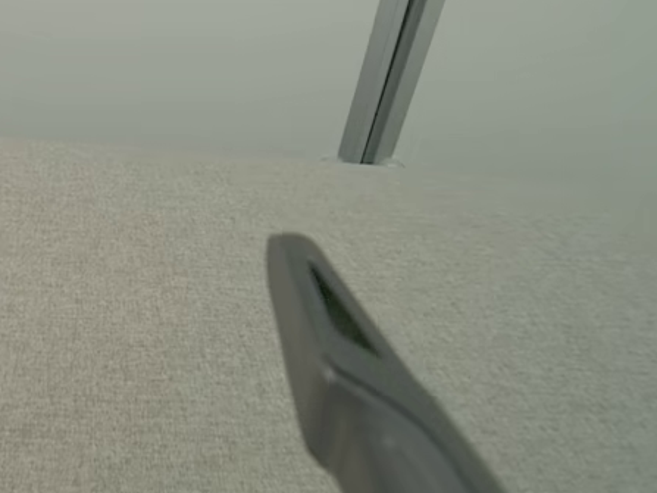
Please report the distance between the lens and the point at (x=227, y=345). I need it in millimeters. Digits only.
301
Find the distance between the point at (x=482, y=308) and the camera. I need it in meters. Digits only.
0.369
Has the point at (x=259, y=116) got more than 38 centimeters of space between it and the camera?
yes
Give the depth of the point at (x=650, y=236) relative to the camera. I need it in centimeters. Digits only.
49.2
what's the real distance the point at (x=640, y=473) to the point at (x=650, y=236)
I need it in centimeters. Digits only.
22.2
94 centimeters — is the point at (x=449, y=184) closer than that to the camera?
yes
